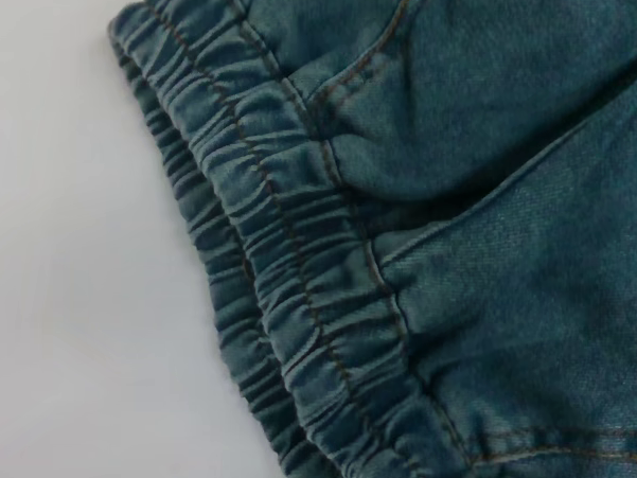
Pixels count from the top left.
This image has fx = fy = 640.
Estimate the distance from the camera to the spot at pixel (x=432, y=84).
I'd say 216 millimetres.
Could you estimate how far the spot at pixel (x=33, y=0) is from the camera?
237 millimetres.
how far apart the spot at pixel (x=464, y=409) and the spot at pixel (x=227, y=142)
My estimate is 114 millimetres.
